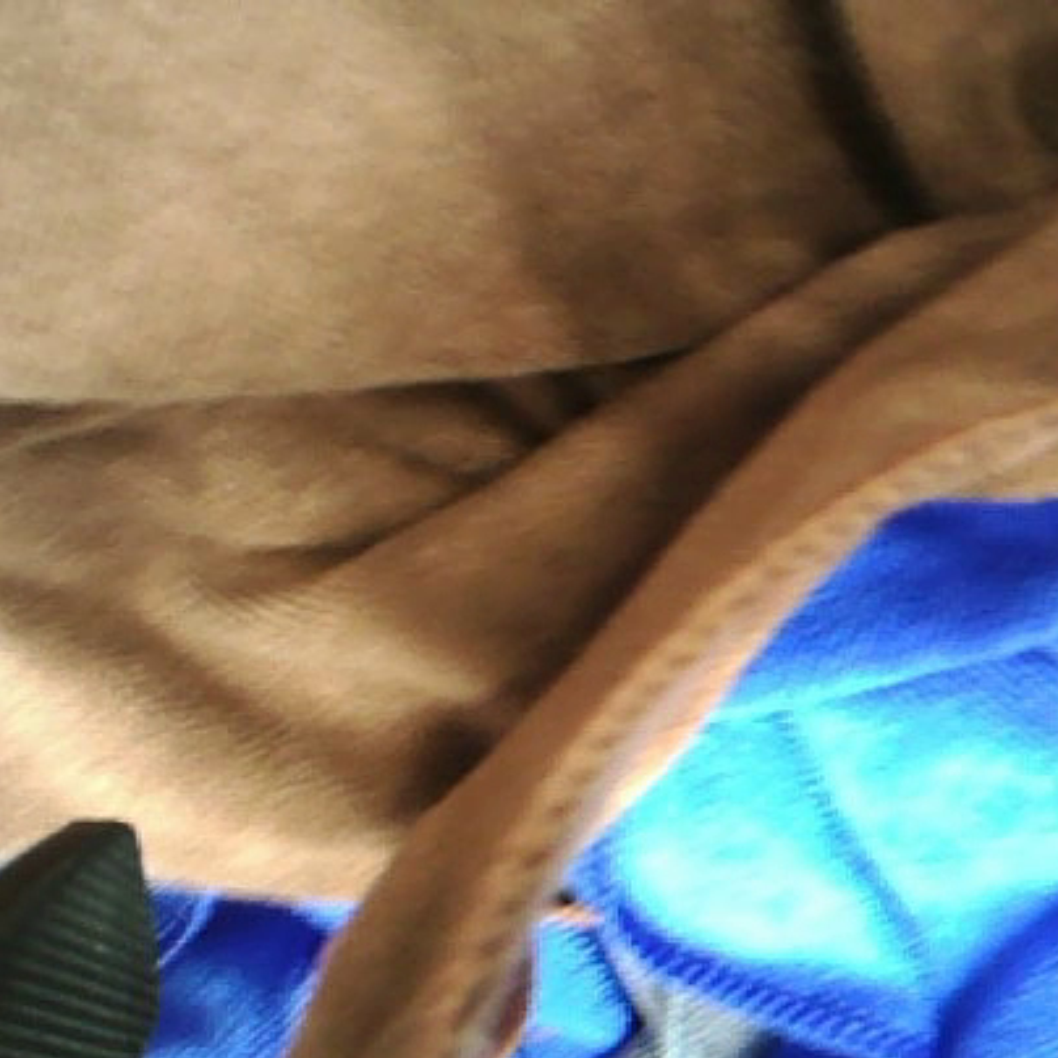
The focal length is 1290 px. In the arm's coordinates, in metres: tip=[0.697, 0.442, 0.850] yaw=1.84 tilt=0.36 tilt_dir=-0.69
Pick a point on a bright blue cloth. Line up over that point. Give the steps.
Bright blue cloth: pixel (1046, 684)
Going straight down, the gripper lands at: (724, 648)
Offset right in the image ≈ 0.037 m
Offset up in the image ≈ 0.000 m
Image right, in the arm's axes = (cos(yaw), sin(yaw)) = (cos(1.84), sin(1.84)) = (-0.266, 0.964)
Image up, in the arm's axes = (-sin(yaw), cos(yaw)) = (-0.964, -0.266)
Move = offset right × image right + offset up × image up = 0.037 × (-0.266, 0.964) + 0.000 × (-0.964, -0.266) = (-0.010, 0.036) m
Target = tip + move = (0.697, 0.442) + (-0.010, 0.036) = (0.687, 0.478) m
Distance to move = √((-0.010)² + 0.036²) = 0.037 m
Lined up to begin with (within 0.02 m)? 0.037 ≥ 0.02, so no
